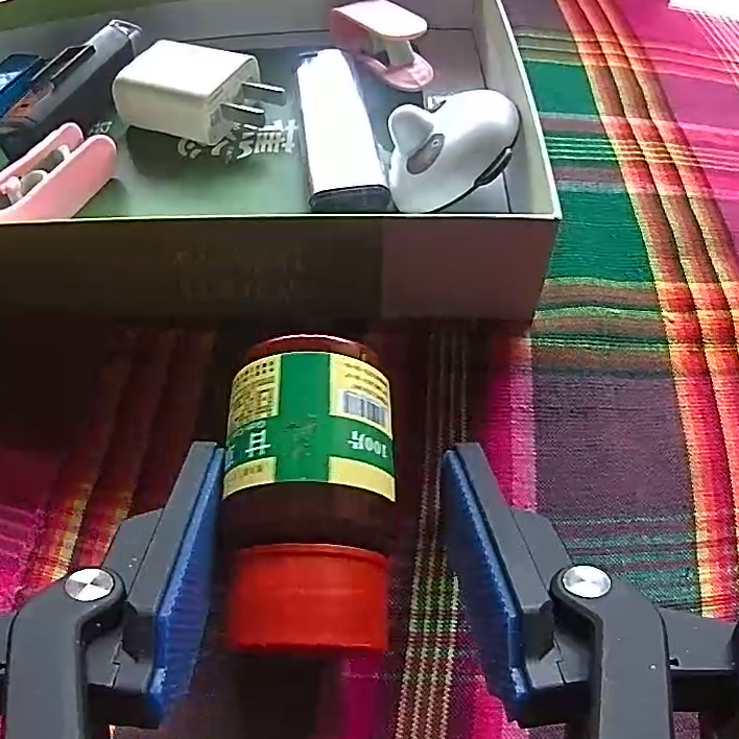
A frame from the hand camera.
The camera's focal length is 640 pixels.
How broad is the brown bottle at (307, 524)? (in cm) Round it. 3 centimetres
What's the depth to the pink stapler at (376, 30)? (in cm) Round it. 20 centimetres
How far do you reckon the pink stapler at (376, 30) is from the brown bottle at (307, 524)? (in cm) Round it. 16 centimetres
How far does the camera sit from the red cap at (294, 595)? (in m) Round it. 0.09 metres
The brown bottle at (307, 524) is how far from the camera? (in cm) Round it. 10 centimetres
